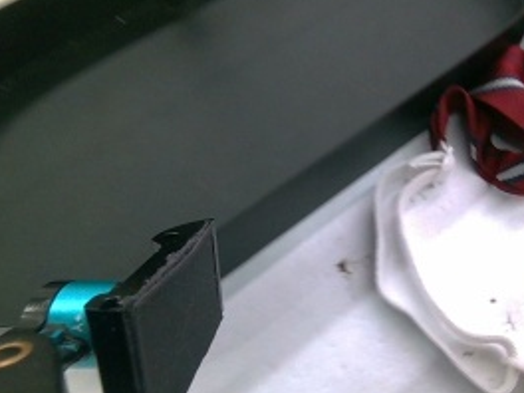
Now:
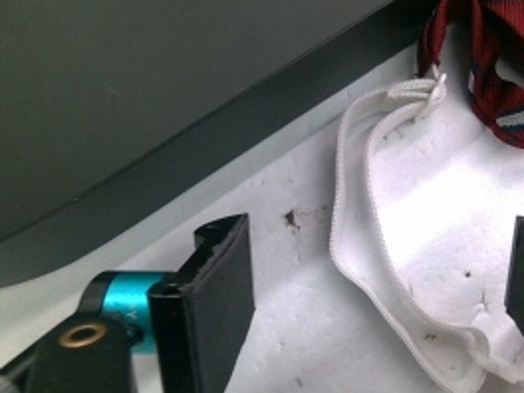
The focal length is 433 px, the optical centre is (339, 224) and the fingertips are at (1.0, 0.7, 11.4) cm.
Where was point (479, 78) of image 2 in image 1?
[479, 149]
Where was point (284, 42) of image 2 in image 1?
[326, 140]
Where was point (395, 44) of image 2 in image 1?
[411, 132]
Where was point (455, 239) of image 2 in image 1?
[480, 272]
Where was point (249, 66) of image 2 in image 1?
[301, 158]
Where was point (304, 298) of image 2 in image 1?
[358, 329]
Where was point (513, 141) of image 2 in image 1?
[513, 191]
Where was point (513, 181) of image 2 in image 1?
[520, 224]
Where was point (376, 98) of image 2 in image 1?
[401, 170]
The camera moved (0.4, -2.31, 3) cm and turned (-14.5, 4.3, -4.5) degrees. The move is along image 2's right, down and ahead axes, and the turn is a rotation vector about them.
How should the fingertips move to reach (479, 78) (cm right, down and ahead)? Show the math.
In image 1: (479, 149)
Lens distortion: small
With the camera's turn undone = (479, 149) rotated by (14.5, -4.3, 4.5) degrees = (463, 43)
Shift in y = 43 - 78 = -35 px
Pixels from centre = 43 - 224 = -181 px
Depth = (focal length * move down - pixels from centre * move ahead) / shift = (433 * (-2.31) - (-181) * 3) / (-35) = (-1000.23 - (-543)) / (-35) = -457.23 / (-35) = 13.1 cm
Right of the camera = (x - centre x) * depth / focal length = (479 - 339) * 13.1 / 433 = 4.2 cm
Down from the camera = (y - centre y) * depth / focal length = (78 - 224) * 13.1 / 433 = -4.4 cm
Offset = (right, down, depth) - fingertips = (4.2, -4.4, 13.1) - (1.0, 0.7, 11.4) = (3.2, -5.1, 1.7) cm
Would the fingertips close on that exact spot? no
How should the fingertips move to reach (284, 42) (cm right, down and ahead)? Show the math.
In image 1: (326, 140)
Lens distortion: small
With the camera's turn undone = (326, 140) rotated by (14.5, -4.3, 4.5) degrees = (302, 15)
Shift in y = 15 - 42 = -27 px
Pixels from centre = 15 - 224 = -209 px
Depth = (focal length * move down - pixels from centre * move ahead) / shift = (433 * (-2.31) - (-209) * 3) / (-27) = (-1000.23 - (-627)) / (-27) = -373.23 / (-27) = 13.8 cm
Right of the camera = (x - centre x) * depth / focal length = (284 - 339) * 13.8 / 433 = -1.8 cm
Down from the camera = (y - centre y) * depth / focal length = (42 - 224) * 13.8 / 433 = -5.8 cm
Offset = (right, down, depth) - fingertips = (-1.8, -5.8, 13.8) - (1.0, 0.7, 11.4) = (-2.8, -6.5, 2.4) cm
Would the fingertips close on that exact spot? no
